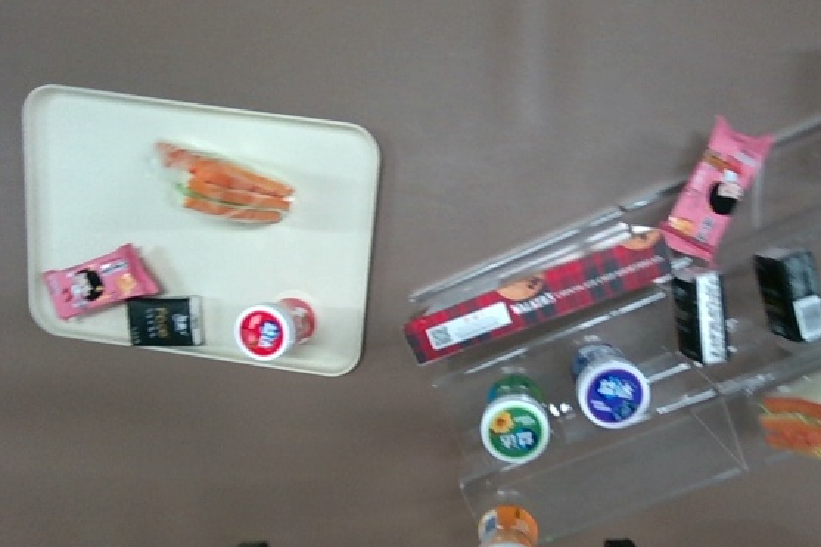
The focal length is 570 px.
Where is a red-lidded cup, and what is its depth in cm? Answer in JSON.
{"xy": [267, 329], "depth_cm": 54.4}
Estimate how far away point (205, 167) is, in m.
0.583
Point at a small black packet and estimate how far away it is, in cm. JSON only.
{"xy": [164, 320], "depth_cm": 60.5}
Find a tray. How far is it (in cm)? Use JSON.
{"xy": [90, 152], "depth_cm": 60.1}
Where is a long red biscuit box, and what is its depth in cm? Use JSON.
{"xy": [540, 294], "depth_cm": 49.3}
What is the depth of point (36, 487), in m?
0.685
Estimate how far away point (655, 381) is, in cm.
60.2
